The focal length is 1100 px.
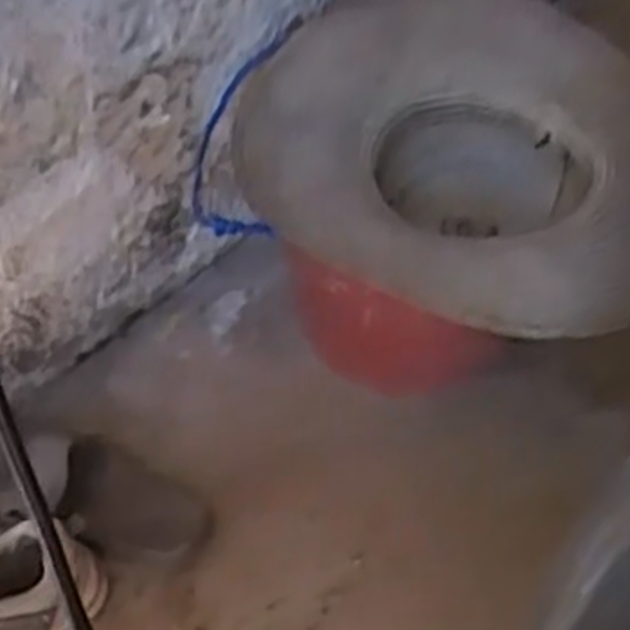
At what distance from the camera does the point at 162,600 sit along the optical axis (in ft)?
3.169

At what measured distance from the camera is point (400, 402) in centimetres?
112.9

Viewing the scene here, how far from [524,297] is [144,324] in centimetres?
45.8

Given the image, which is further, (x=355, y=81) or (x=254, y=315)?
(x=254, y=315)

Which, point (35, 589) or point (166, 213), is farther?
point (166, 213)

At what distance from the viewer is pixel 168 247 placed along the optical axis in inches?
44.76

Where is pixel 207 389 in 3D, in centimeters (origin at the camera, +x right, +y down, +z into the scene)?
(-10.9, 7.7, 112.2)

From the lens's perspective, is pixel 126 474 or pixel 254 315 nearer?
pixel 126 474

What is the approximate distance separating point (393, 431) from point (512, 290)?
0.308 meters

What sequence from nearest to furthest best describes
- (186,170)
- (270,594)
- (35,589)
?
1. (35,589)
2. (270,594)
3. (186,170)

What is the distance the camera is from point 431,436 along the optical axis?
1099 mm

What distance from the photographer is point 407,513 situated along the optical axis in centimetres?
104.5

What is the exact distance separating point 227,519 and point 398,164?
0.381 metres

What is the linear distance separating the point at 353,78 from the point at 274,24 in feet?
0.314

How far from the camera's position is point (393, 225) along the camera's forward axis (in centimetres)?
89.0

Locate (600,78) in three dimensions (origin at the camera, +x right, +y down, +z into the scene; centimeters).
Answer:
(26.4, -21.7, 105.4)

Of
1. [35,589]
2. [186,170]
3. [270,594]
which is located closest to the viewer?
[35,589]

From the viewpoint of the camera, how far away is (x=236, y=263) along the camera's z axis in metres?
1.184

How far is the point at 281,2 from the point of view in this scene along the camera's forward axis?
1059 millimetres

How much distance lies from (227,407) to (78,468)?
0.575 feet

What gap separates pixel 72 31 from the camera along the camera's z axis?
34.41 inches

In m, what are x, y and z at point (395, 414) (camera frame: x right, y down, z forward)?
(0.082, 0.102, 1.120)

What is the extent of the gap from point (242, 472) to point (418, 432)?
182mm
